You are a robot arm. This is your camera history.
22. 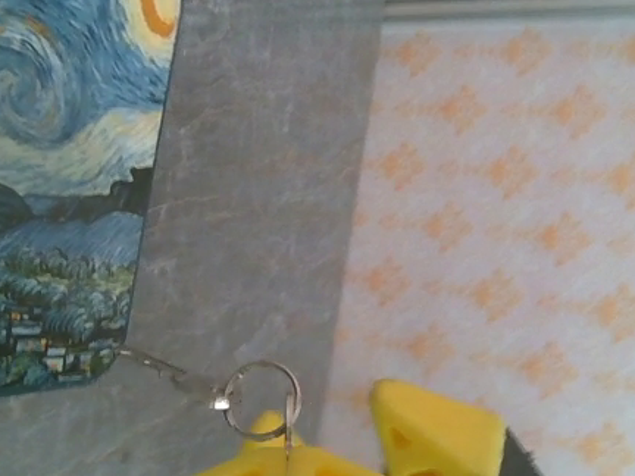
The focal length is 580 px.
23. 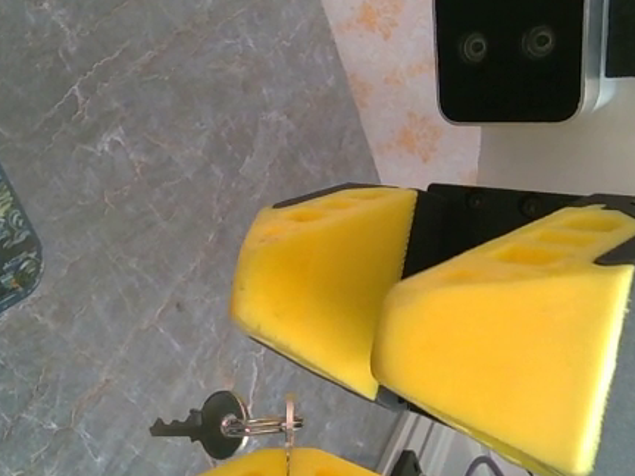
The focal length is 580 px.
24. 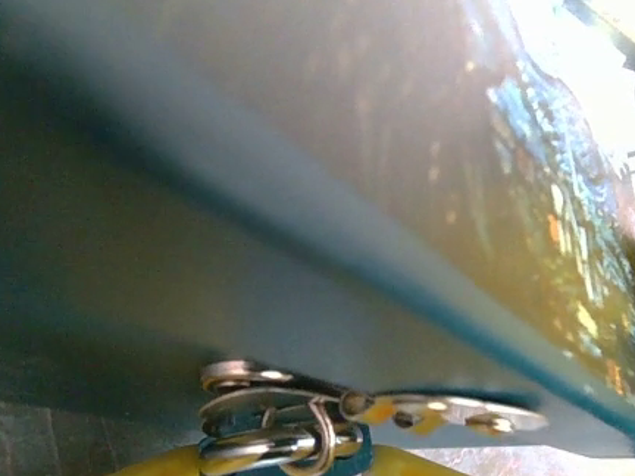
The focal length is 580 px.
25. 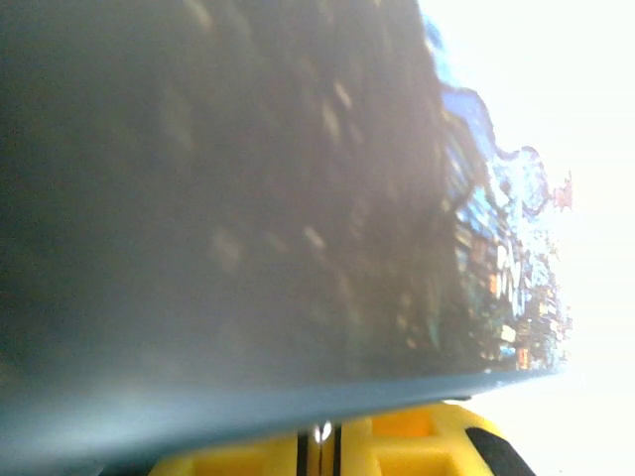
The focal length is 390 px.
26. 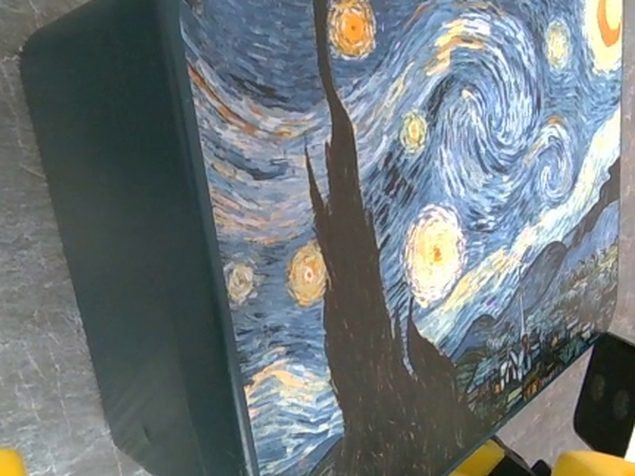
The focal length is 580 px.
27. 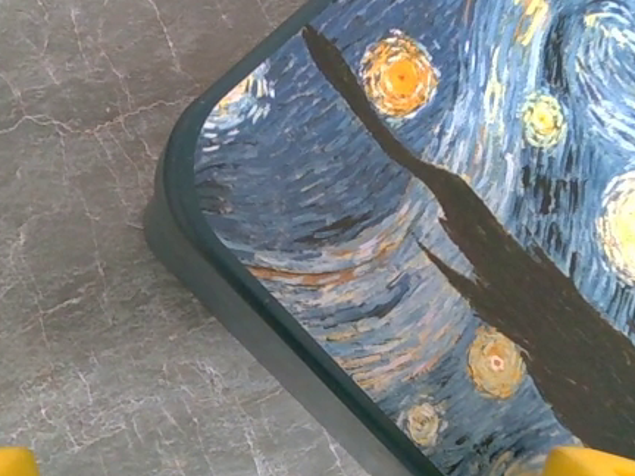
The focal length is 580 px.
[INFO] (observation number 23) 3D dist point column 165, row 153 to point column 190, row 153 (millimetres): 24
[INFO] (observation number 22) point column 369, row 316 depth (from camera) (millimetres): 693
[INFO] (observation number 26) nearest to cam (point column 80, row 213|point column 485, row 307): point column 80, row 213
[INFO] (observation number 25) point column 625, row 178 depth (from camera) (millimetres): 505
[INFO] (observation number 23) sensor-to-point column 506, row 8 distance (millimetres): 155
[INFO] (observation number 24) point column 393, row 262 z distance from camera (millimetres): 51
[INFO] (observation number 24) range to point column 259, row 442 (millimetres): 76
